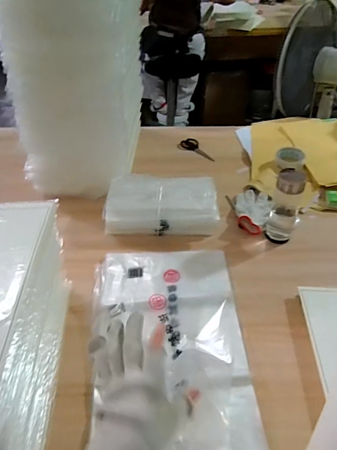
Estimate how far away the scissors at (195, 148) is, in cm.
127.8
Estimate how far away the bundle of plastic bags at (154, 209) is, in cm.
93.7
